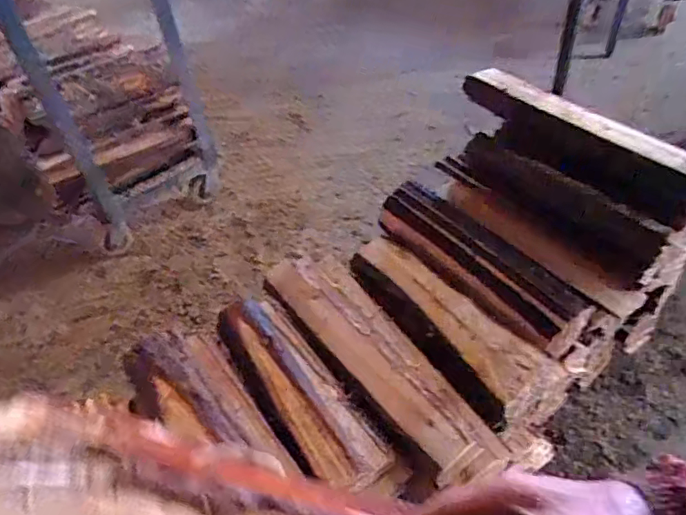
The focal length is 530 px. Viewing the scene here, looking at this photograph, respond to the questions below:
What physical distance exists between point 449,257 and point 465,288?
8.2cm

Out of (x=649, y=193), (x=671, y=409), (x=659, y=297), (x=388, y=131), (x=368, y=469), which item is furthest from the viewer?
(x=388, y=131)

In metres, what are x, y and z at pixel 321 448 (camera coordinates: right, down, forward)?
(-0.035, 0.322, 0.889)

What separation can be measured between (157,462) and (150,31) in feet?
8.658

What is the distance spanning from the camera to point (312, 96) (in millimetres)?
2087

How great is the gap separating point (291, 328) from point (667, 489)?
0.806m

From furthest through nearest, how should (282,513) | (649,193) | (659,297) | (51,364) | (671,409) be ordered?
(51,364)
(671,409)
(659,297)
(649,193)
(282,513)

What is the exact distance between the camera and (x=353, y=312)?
43.12 inches

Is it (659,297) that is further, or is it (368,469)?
(659,297)

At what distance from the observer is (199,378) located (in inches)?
38.00

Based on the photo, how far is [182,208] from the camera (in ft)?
6.089

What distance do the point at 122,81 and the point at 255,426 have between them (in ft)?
3.846

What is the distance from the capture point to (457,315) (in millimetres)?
1057

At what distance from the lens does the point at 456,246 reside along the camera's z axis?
113.2 cm

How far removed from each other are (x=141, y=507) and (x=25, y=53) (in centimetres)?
146.2

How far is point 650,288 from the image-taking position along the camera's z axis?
3.573 feet

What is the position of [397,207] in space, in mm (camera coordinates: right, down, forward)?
(127, -117, 1236)

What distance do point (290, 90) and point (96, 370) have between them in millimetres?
1288

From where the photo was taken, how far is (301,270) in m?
1.198

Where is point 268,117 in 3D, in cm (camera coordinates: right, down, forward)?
(-31.2, -58.7, 221.8)

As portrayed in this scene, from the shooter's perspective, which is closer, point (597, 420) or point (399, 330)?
point (399, 330)

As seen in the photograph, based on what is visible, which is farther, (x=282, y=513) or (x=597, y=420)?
(x=597, y=420)

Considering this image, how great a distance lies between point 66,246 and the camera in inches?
67.67
